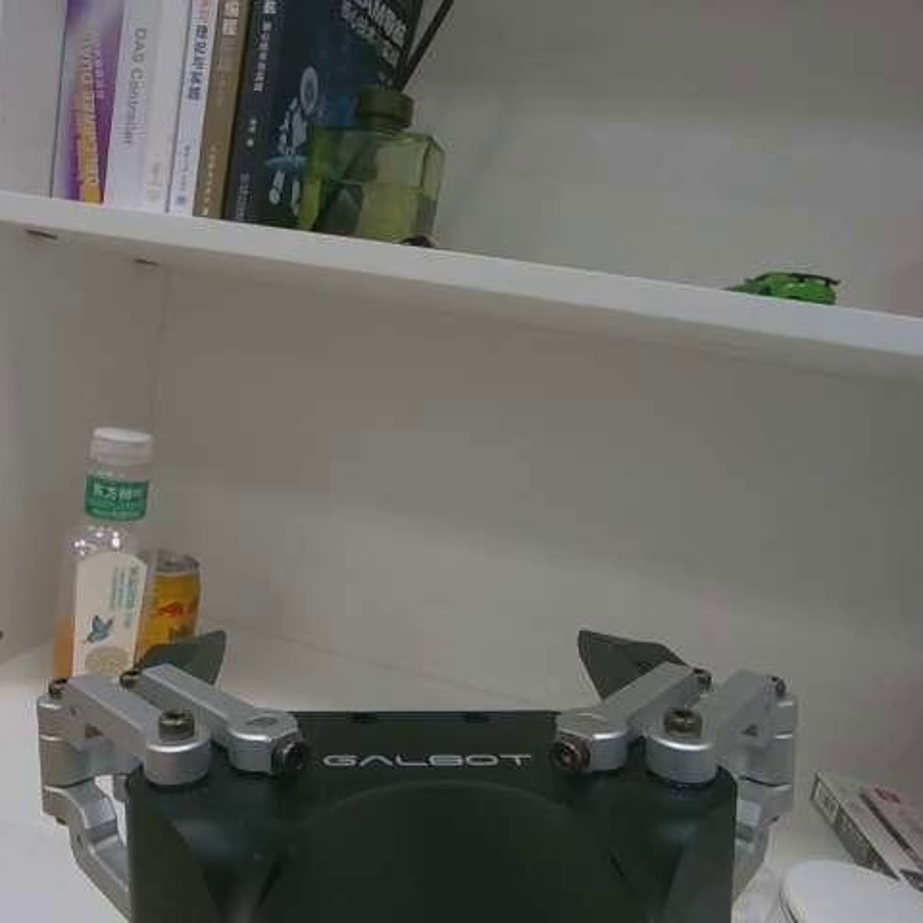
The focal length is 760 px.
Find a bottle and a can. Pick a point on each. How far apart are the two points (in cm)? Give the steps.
Bottle: pixel (102, 591), depth ~ 49.7 cm
Can: pixel (172, 623), depth ~ 59.0 cm
Difference in the image plane ~ 4.6 cm
Depth difference = 59.0 - 49.7 = 9.3 cm
Distance = sqrt(difference in the image plane**2 + depth difference**2) = sqrt(4.6**2 + 9.3**2) = 10.4 cm
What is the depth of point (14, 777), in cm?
45.4
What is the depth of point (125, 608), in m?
0.505
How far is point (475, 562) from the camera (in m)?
0.668
